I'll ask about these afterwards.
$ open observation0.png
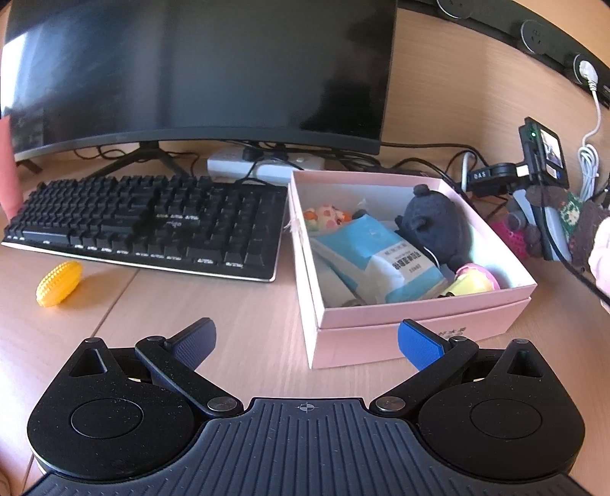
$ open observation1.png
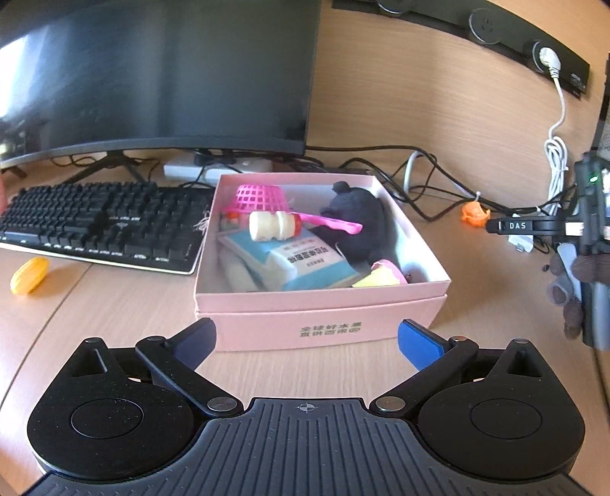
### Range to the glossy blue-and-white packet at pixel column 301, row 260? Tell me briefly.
That's 9.6in.

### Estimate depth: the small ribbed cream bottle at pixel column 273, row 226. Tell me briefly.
9.5in.

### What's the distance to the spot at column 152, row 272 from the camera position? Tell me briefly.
That's 10.8in.

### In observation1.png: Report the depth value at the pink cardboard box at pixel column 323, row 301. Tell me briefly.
7.6in, roughly.

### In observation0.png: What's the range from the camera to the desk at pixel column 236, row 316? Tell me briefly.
About 9.0in from the camera.

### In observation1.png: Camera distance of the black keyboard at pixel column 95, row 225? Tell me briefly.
10.9in, roughly.

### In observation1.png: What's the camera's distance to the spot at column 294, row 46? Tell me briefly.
Somewhere near 10.3in.

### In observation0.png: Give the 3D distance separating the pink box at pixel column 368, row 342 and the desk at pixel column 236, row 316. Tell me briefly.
I get 4.3in.

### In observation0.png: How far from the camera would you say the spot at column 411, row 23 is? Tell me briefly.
I'd say 11.8in.

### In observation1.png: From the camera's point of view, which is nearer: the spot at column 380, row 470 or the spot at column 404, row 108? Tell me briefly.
The closer one is the spot at column 380, row 470.

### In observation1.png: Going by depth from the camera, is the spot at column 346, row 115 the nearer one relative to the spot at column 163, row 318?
No.

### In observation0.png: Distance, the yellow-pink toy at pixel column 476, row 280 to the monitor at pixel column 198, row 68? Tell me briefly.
They're about 14.6in apart.

